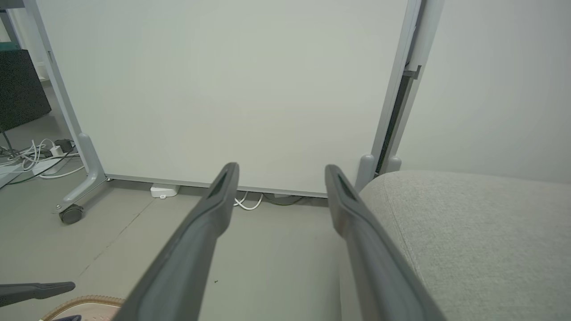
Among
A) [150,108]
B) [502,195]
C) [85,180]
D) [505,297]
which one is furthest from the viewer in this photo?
[85,180]

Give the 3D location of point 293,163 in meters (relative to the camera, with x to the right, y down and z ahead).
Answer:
(0.032, 0.012, 0.712)

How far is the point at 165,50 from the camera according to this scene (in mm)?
576

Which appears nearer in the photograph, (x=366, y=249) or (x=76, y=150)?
(x=366, y=249)

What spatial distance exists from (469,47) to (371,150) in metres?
0.341

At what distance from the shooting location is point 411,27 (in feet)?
1.635

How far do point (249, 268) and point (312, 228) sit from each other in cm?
24.4

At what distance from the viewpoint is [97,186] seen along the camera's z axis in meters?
0.790

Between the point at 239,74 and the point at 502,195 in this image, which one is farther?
the point at 239,74

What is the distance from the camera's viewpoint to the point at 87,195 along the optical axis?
2.695ft

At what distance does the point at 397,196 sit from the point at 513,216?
142mm

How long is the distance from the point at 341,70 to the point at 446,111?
0.312 meters

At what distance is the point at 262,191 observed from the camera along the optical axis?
78.2cm

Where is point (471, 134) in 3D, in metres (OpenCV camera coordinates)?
(0.535, -0.072, 0.602)

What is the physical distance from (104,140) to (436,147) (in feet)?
3.539

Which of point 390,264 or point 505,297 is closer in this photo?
point 390,264

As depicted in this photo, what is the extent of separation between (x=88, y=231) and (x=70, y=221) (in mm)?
85

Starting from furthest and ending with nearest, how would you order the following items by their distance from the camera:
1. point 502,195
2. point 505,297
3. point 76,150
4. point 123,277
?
point 76,150 → point 123,277 → point 502,195 → point 505,297

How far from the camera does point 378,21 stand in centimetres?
49.8

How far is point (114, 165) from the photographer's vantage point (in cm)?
79.3

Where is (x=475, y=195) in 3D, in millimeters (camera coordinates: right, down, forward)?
(285, 53, 313)

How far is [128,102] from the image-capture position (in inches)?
25.99

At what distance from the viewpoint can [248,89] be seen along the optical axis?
0.608m
